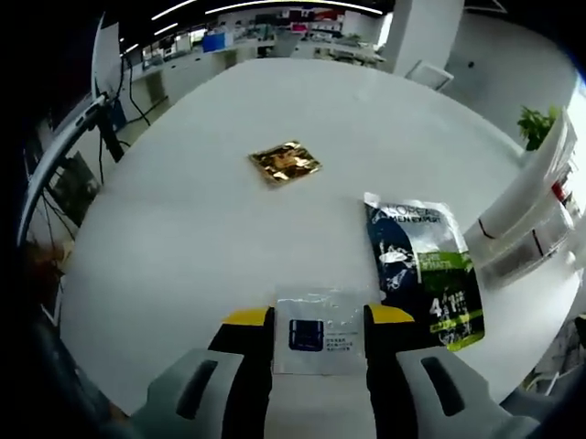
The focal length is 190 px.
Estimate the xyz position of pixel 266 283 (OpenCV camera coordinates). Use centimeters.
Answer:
(-3.3, 4.2, 13.3)

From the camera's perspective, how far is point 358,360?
107 mm

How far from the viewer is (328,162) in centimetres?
21.0

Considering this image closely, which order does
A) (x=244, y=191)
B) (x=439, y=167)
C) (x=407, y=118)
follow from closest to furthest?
1. (x=244, y=191)
2. (x=439, y=167)
3. (x=407, y=118)

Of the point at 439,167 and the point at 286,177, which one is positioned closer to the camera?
the point at 286,177

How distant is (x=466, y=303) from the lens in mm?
128

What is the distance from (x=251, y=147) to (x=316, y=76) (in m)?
0.409

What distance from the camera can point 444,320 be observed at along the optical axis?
12.0 cm

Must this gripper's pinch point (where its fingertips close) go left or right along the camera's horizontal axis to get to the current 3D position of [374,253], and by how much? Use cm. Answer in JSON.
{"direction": "right", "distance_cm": 5.3}

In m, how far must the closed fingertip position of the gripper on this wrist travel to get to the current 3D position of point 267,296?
0.029

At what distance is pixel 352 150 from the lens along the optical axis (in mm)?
229

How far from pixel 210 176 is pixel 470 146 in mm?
537

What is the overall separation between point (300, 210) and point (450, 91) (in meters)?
3.343

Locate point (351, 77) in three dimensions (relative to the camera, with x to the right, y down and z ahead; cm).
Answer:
(12.5, -47.4, 48.1)

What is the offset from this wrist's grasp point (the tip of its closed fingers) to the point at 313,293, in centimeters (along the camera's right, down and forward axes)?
(0.4, -0.2, 0.8)

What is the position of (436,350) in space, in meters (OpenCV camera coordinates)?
(0.048, 0.049, 0.051)

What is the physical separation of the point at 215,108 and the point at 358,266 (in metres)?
0.364

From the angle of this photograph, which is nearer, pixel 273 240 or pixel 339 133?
pixel 273 240

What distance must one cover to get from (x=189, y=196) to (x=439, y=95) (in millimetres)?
1056

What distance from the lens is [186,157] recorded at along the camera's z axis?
0.665 feet

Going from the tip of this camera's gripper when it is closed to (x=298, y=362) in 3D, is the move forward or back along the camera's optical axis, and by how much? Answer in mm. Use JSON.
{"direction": "back", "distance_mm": 20}

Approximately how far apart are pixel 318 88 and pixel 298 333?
463mm

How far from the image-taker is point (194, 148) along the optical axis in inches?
8.38

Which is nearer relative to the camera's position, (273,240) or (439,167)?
(273,240)

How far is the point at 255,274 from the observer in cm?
13.5

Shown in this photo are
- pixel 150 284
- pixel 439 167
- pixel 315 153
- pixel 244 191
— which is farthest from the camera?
pixel 439 167

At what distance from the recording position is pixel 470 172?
0.836ft
